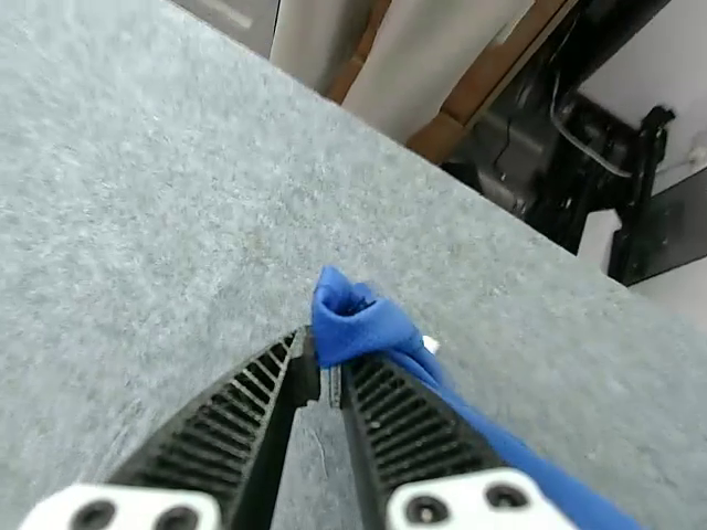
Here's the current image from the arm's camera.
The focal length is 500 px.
Query: I'd like the distance from the camera to point (182,299). Give it in cm.
Result: approx. 37.4 centimeters
Query: Tell me how far into the scene point (591,454) sits, measured from the camera. Give it in cm.
Result: approx. 40.1 centimeters
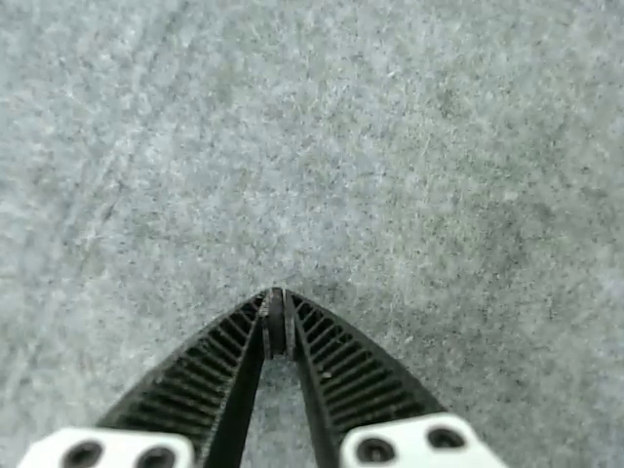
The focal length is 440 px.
Query: I'd like the distance from the camera to point (557,97). Give it in cm.
Result: approx. 16.0 centimeters
Query: Tell me how far into the scene point (56,201) sits, measured from the camera. Give it in cm.
Result: approx. 15.6 centimeters
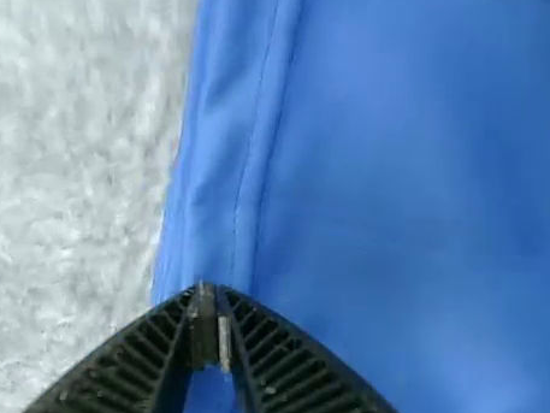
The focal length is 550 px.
Query: I'd like the distance from the camera to point (66,408). Give it in cm.
Result: approx. 8.6 centimeters
Query: Tell me how far into the scene point (110,289) sits, measured from the camera. Give it in cm.
Result: approx. 14.8 centimeters
